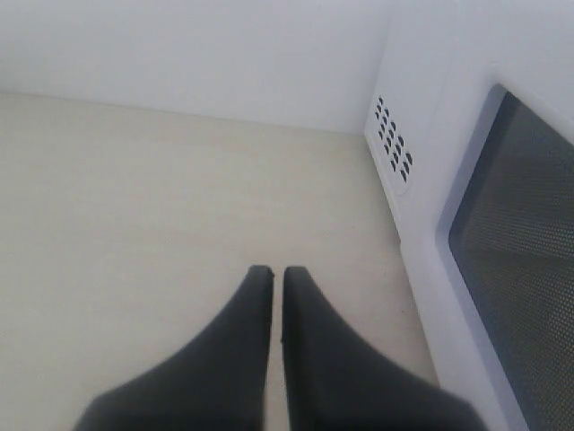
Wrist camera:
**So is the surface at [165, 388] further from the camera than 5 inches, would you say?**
no

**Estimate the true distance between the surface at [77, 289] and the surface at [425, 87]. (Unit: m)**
Roughly 0.360 meters in a straight line.

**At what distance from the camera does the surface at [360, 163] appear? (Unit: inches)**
23.6 inches or so.

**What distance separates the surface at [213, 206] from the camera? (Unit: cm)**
It's 47.9 centimeters away.

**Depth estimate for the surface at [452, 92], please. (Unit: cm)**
Roughly 36.3 centimeters.

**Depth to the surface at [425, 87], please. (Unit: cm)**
42.9 centimeters, roughly.

